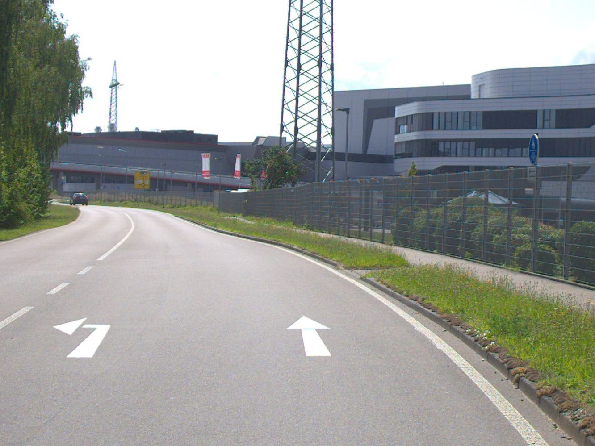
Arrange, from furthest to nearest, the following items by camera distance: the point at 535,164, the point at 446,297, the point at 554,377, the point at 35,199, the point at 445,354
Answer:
the point at 35,199 → the point at 535,164 → the point at 446,297 → the point at 445,354 → the point at 554,377

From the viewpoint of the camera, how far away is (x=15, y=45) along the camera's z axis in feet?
188

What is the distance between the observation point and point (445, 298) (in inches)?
793

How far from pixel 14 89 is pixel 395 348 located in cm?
4379

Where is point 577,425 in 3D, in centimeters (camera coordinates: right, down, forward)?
(179, 129, 979)

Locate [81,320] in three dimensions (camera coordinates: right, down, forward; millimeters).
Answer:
(-2638, 1179, 18709)

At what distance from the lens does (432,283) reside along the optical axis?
22667 millimetres

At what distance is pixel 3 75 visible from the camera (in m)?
57.0

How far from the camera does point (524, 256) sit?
32041mm

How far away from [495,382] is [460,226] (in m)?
27.1

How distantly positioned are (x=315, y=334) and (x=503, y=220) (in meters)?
18.1

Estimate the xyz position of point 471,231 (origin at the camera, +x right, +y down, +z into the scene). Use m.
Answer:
(4.30, 0.19, 37.96)

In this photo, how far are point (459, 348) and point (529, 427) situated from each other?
509cm

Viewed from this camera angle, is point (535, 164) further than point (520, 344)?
Yes

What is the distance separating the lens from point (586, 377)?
1159 centimetres

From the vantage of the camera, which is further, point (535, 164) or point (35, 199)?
point (35, 199)

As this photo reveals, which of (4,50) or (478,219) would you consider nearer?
(478,219)

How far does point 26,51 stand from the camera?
2290 inches

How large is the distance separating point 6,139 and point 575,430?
53.8 meters

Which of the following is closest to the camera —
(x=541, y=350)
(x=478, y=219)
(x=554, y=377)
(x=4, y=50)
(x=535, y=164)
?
(x=554, y=377)

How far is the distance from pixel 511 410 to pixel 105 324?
8.12 meters

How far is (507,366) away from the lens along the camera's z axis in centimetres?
1340

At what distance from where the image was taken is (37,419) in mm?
10523
